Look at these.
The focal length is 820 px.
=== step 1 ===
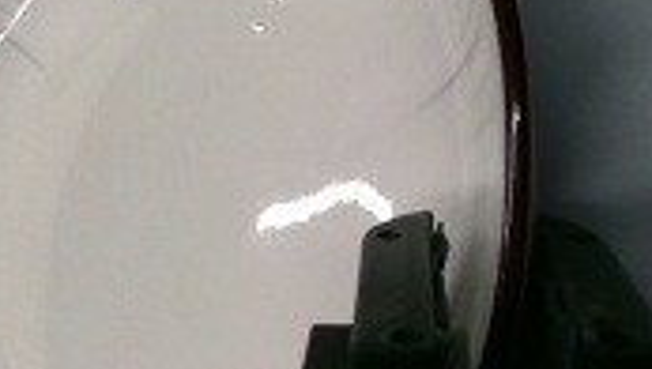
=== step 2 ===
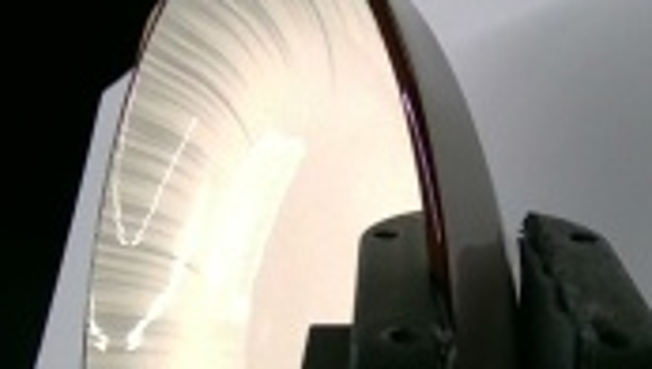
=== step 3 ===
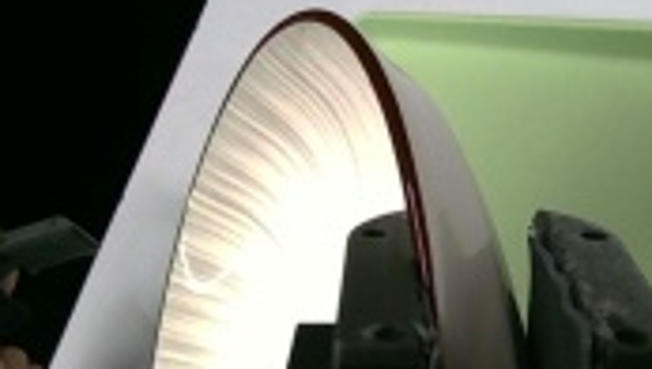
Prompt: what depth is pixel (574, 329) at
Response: ~7.4 cm

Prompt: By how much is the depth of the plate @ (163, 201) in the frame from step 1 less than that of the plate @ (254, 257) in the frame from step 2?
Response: 4.6 cm

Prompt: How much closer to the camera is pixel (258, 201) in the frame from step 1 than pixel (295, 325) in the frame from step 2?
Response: 5.1 cm

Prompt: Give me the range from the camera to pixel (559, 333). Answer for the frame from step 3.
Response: ~7.9 cm

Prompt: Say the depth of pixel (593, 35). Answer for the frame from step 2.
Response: ~26.3 cm

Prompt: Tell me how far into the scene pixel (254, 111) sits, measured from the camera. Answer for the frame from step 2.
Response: ~21.0 cm

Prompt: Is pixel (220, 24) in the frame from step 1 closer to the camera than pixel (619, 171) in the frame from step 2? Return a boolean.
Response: true

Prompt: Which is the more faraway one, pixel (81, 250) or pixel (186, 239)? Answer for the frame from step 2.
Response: pixel (81, 250)

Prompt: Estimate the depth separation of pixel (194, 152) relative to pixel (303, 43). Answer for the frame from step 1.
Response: ~2.2 cm

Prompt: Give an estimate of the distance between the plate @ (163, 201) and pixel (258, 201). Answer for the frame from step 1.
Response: ~3.0 cm

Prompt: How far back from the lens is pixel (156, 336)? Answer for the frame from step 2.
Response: ~23.5 cm

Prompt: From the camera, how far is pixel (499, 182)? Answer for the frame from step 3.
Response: ~26.8 cm

